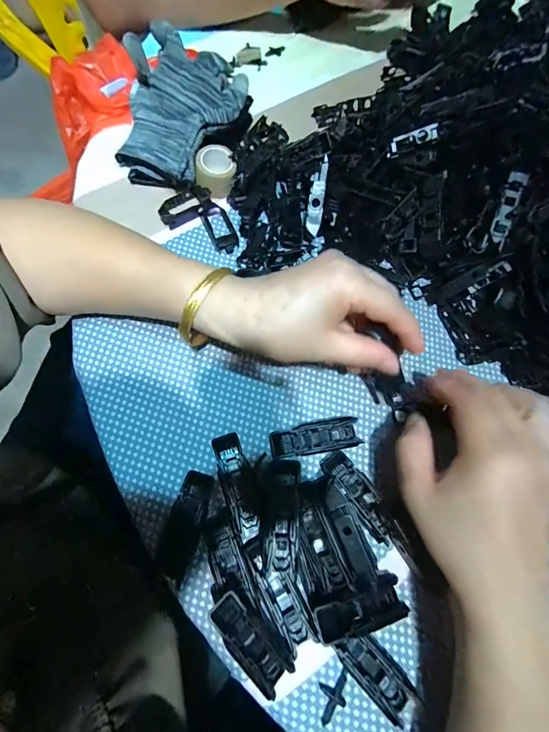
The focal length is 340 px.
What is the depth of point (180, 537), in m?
0.228
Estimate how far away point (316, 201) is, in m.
0.293
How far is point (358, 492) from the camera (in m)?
0.234
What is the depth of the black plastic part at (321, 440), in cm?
25.1
